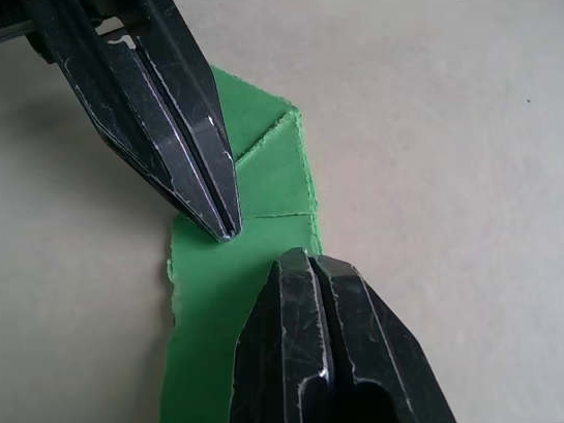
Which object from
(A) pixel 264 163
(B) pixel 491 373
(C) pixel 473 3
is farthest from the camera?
(C) pixel 473 3

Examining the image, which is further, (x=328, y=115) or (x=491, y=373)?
(x=328, y=115)

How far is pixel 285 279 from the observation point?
7.7 centimetres

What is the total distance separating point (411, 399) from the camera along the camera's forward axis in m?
0.057

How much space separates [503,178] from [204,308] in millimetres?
97

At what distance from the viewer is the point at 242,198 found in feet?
0.382

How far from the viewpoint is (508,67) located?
14.3 cm

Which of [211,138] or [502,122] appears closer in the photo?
[211,138]

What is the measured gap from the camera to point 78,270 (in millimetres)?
108

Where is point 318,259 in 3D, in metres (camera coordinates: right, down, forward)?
(0.008, 0.011, 0.095)

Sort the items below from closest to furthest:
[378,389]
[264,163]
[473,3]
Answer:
[378,389]
[264,163]
[473,3]

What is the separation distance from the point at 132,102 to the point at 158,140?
1.0 cm

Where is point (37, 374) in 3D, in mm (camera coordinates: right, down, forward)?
(-58, 39, 96)

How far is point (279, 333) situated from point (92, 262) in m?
0.069

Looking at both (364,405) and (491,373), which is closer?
(364,405)

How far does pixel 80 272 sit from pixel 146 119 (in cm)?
4.6

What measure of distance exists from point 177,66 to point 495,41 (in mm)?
116

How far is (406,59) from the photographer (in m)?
0.145

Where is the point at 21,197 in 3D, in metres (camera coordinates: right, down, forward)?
(-0.075, -0.004, 0.117)

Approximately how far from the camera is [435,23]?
150 mm

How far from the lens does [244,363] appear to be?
0.063 metres

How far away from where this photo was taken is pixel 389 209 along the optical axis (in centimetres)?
11.9

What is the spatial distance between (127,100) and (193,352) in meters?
0.061
